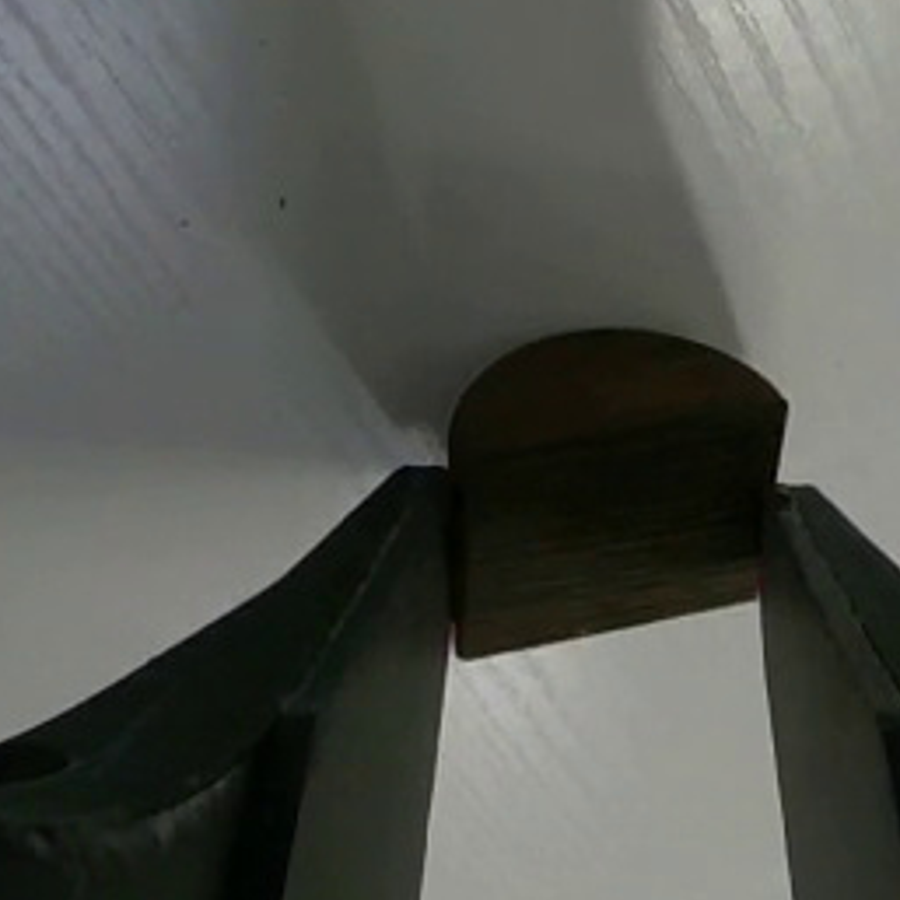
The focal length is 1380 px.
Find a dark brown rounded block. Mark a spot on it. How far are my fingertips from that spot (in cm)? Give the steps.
Where the fingertips would meet: at (595, 505), depth ≈ 14.9 cm
Dark brown rounded block: at (614, 453), depth ≈ 14.2 cm
Forward = object depth − fingertip depth = 14.2 − 14.9 = -0.7 cm
Right of the fingertips ≈ 0.2 cm
Down from the fingertips ≈ -0.6 cm
Distance = √(forward² + right² + down²) = √((-0.7)² + 0.2² + (-0.6)²) = 0.9 cm
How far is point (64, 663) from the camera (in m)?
0.162
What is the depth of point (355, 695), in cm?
9.2
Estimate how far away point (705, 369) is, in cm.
14.6
